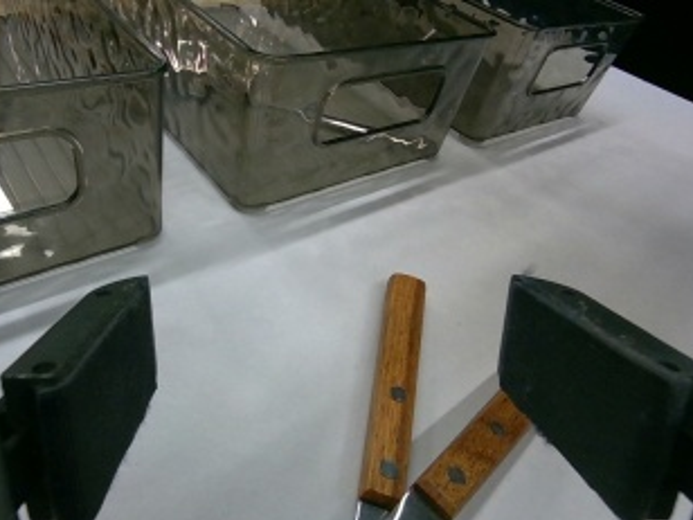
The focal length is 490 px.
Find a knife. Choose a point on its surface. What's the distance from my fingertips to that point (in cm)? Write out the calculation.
Where the fingertips would meet: pixel (331, 302), depth ~ 11.4 cm
Knife: pixel (383, 467), depth ~ 14.8 cm
Ahead = object depth - fingertip depth = 14.8 - 11.4 = 3.4 cm
Right of the fingertips ~ 1.9 cm
Down from the fingertips ~ 5.2 cm
Distance = sqrt(ahead**2 + right**2 + down**2) = sqrt(3.4**2 + 1.9**2 + 5.2**2) = 6.5 cm
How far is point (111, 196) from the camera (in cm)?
18.3
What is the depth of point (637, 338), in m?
0.071
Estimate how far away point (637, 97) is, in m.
0.453
